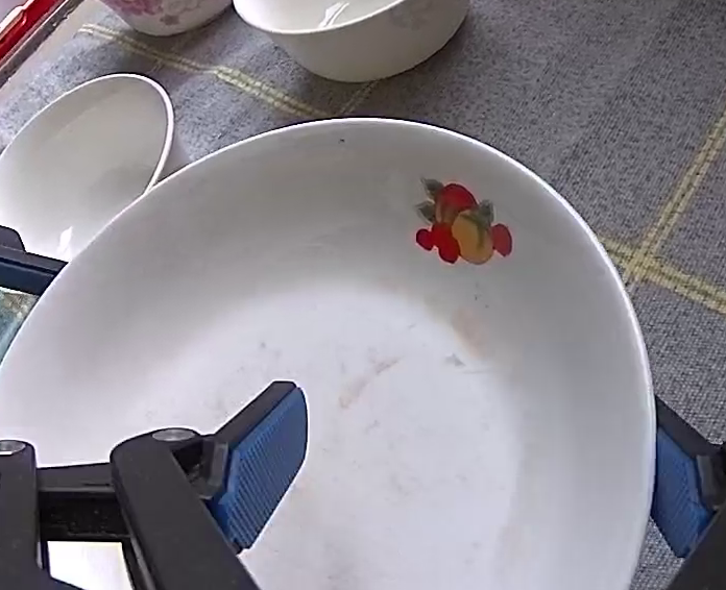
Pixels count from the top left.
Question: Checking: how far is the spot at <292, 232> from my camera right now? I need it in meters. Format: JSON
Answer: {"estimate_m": 0.196}

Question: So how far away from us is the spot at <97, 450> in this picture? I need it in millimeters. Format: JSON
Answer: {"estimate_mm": 195}

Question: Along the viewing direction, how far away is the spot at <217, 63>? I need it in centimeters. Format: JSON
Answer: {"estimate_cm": 39.1}

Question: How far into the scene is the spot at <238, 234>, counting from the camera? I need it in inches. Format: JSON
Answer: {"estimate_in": 7.9}

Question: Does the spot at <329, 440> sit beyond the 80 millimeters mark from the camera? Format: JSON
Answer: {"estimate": true}

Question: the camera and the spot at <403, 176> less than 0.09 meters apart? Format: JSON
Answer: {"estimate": false}

